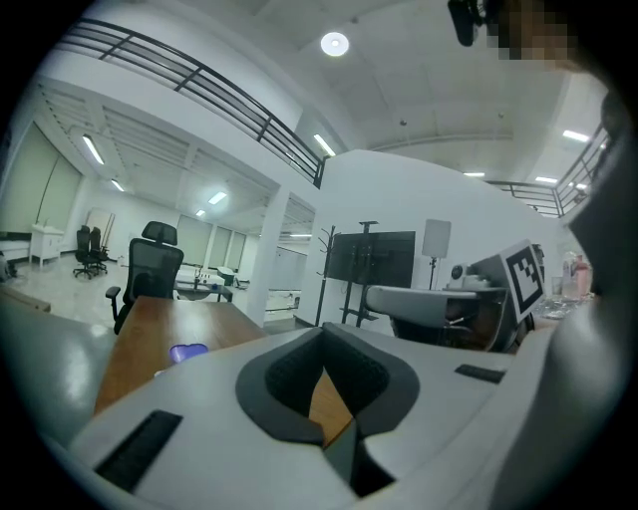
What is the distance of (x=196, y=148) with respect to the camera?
1.644 meters

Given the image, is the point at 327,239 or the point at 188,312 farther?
the point at 327,239

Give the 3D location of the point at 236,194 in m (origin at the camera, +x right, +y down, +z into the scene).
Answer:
(-2.062, -1.464, 3.301)

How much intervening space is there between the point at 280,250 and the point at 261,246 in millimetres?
752

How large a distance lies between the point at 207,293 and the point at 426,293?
223.0cm

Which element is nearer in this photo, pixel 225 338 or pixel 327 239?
pixel 225 338

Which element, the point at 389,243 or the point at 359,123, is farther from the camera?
the point at 359,123

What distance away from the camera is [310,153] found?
303.1cm

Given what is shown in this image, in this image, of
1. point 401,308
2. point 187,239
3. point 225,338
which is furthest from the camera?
point 187,239

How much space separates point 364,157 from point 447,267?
8.055 ft

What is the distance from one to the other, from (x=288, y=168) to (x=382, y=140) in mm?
4485

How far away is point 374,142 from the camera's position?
476.8 centimetres

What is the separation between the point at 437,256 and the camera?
4.500 ft

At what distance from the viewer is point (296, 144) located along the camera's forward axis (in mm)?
2771

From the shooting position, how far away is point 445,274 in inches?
61.34

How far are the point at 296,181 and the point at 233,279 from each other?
16.607 ft

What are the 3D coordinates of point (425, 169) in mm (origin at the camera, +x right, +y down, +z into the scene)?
(1634, -1314, 1889)

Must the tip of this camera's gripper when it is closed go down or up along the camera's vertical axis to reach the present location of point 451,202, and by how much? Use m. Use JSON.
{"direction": "up", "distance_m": 0.759}

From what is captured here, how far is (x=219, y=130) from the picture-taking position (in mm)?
1409

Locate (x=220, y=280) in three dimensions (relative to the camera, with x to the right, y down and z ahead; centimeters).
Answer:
(-294.3, 78.9, 395.0)

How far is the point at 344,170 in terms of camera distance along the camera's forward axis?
2.875 meters

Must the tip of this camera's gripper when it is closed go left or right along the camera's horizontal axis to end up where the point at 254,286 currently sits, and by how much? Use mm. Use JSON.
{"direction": "left", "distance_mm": 1022}

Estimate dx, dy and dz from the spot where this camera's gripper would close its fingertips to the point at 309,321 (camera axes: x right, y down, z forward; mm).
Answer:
(-203, 1172, 2475)

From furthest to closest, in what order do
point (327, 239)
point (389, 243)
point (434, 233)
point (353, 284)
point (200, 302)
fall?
point (327, 239) > point (353, 284) > point (389, 243) > point (434, 233) > point (200, 302)

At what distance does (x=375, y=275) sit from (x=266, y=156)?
7.688 ft

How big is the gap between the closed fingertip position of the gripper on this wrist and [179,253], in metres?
1.664

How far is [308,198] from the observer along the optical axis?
2.865 meters
